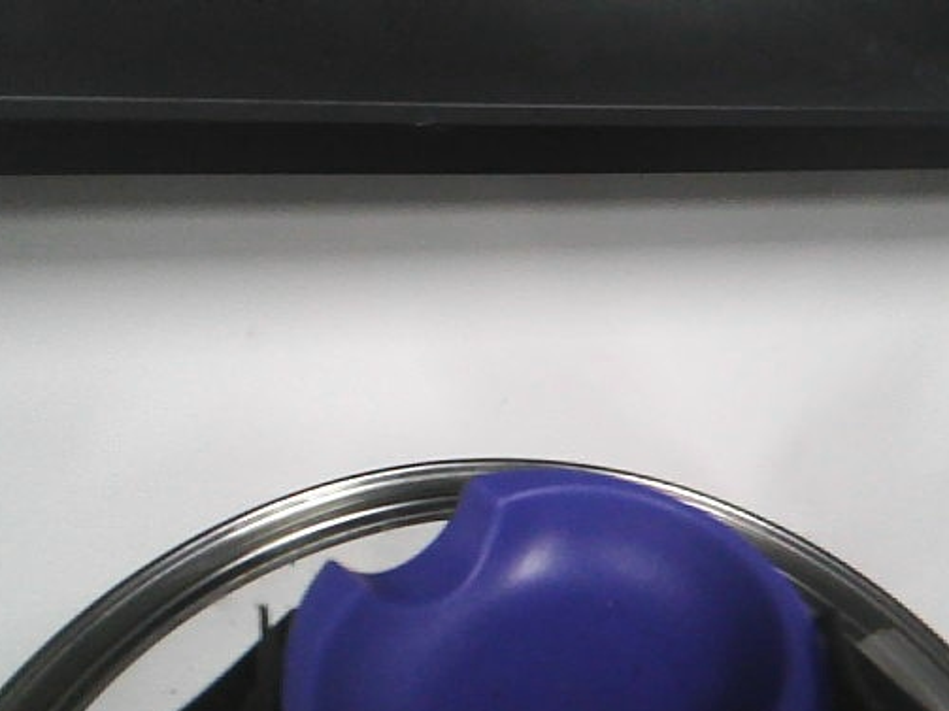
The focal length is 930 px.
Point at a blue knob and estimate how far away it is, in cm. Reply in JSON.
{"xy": [563, 708], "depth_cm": 10.7}
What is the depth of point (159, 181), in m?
0.33
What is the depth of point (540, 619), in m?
0.11
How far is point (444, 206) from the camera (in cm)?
36.5
